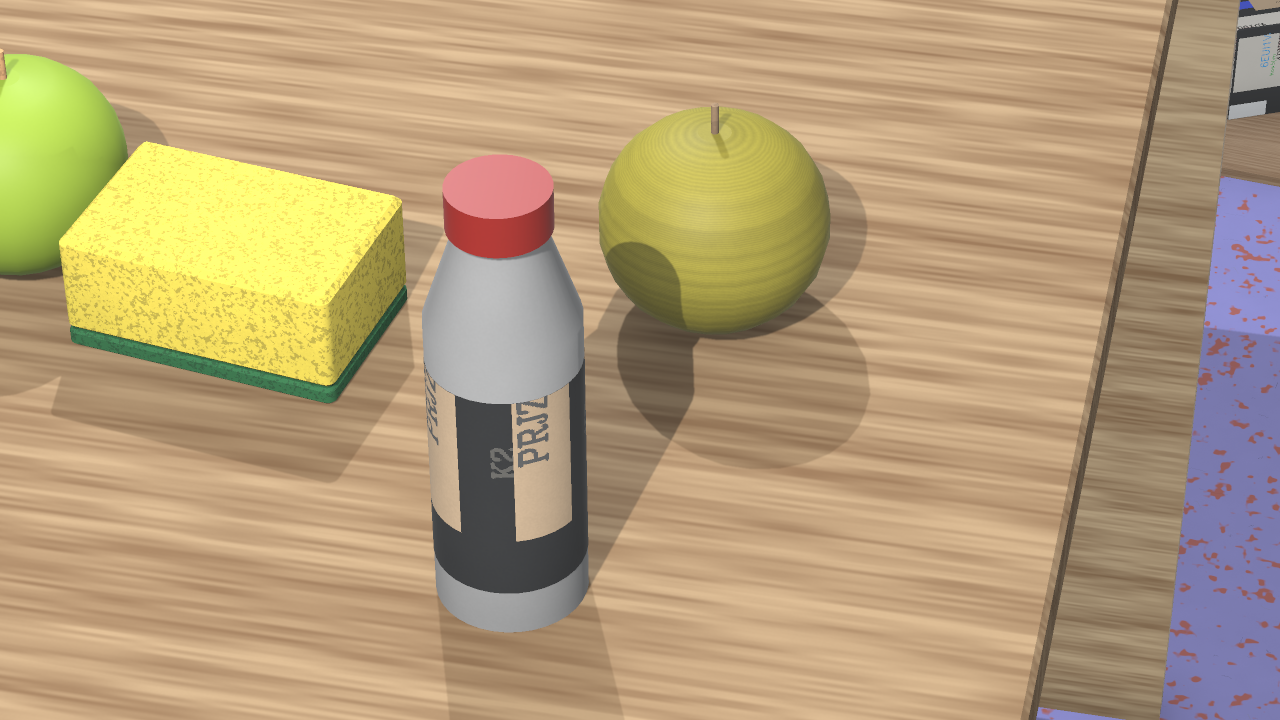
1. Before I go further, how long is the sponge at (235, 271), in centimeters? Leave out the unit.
10.9
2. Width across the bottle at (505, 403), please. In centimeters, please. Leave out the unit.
4.4
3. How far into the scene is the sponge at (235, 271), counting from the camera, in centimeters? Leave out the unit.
113.1
